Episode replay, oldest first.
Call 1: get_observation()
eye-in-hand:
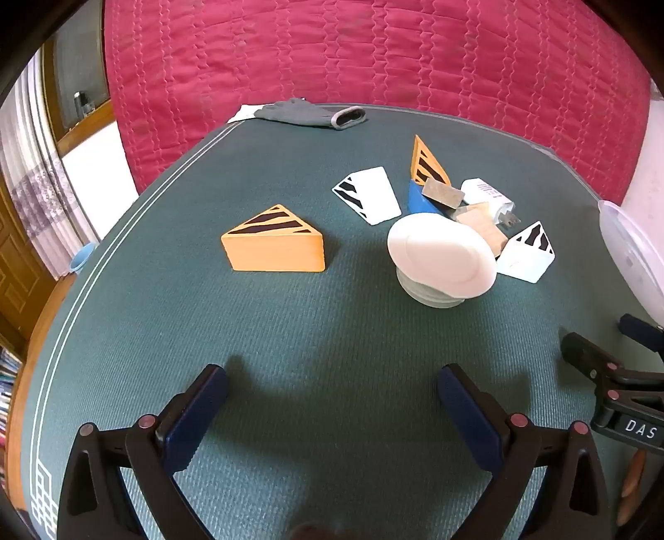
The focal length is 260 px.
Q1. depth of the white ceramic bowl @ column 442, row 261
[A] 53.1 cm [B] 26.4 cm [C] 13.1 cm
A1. [C] 13.1 cm

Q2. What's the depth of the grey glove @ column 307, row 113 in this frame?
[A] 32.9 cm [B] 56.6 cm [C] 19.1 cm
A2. [A] 32.9 cm

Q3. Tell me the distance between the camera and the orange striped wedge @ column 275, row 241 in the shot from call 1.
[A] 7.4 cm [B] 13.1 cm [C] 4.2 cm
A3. [B] 13.1 cm

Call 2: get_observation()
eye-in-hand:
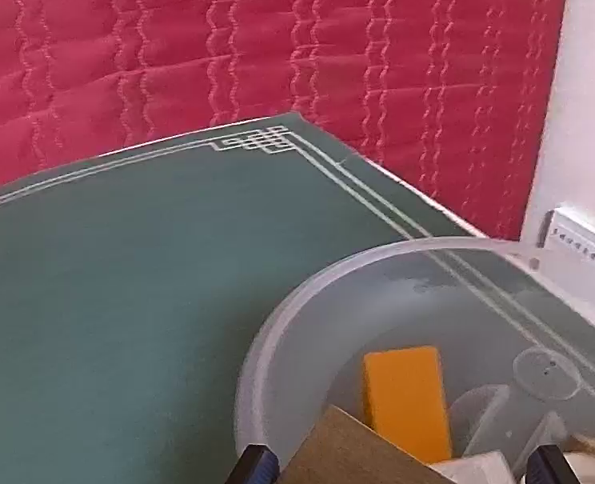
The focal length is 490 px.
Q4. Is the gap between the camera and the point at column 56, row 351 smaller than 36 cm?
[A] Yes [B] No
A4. [A] Yes

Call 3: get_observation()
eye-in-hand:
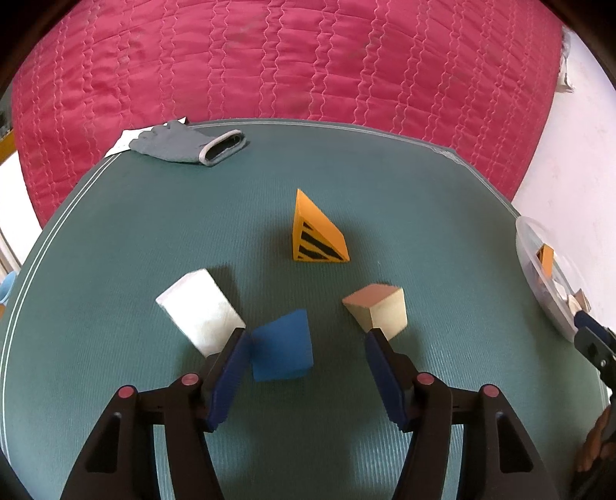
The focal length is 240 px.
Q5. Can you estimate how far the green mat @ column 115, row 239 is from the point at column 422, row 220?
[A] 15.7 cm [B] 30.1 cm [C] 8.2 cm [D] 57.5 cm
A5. [B] 30.1 cm

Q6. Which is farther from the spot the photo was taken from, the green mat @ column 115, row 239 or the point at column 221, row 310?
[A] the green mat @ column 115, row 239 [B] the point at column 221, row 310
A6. [A] the green mat @ column 115, row 239

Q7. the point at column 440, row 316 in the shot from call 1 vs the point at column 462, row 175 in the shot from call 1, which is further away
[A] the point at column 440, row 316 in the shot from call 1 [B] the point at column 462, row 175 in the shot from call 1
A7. [B] the point at column 462, row 175 in the shot from call 1

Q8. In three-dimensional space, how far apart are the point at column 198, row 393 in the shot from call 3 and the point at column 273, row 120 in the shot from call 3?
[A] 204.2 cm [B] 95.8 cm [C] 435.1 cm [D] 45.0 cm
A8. [D] 45.0 cm

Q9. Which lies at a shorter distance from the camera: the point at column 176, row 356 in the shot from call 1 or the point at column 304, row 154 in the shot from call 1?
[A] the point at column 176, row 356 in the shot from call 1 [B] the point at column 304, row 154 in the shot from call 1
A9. [A] the point at column 176, row 356 in the shot from call 1

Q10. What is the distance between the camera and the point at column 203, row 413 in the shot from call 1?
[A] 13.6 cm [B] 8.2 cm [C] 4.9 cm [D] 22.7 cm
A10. [B] 8.2 cm

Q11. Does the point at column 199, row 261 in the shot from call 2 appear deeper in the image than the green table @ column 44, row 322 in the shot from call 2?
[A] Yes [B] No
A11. [A] Yes

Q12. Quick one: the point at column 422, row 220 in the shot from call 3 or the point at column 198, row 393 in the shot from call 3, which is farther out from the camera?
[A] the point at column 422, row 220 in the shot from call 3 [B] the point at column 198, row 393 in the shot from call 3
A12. [A] the point at column 422, row 220 in the shot from call 3

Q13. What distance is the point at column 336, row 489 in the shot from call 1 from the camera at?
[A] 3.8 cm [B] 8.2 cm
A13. [B] 8.2 cm

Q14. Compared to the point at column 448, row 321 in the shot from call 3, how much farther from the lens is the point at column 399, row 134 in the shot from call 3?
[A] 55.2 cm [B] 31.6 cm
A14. [B] 31.6 cm

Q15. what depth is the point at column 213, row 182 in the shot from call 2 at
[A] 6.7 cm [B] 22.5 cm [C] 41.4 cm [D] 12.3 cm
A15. [C] 41.4 cm

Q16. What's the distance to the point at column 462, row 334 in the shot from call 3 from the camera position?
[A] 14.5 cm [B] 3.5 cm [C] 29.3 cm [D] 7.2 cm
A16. [A] 14.5 cm

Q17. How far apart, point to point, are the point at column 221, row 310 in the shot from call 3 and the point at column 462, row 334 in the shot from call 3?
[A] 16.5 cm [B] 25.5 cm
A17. [A] 16.5 cm

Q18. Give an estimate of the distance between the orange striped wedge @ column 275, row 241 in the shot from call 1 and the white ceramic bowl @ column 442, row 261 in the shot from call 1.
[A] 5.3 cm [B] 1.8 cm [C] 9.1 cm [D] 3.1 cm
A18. [C] 9.1 cm

